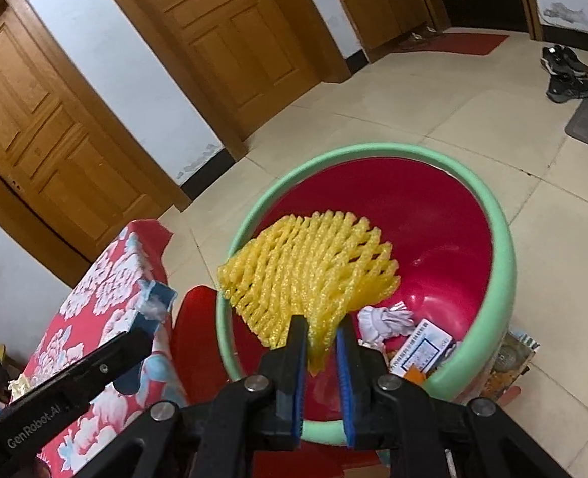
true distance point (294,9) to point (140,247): 75.3 in
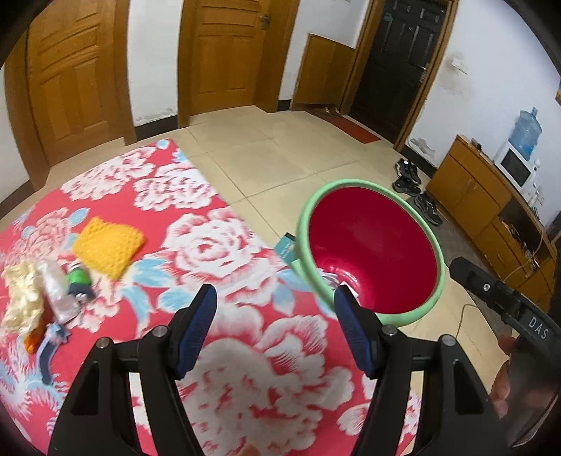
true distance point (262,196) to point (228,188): 7.5 in
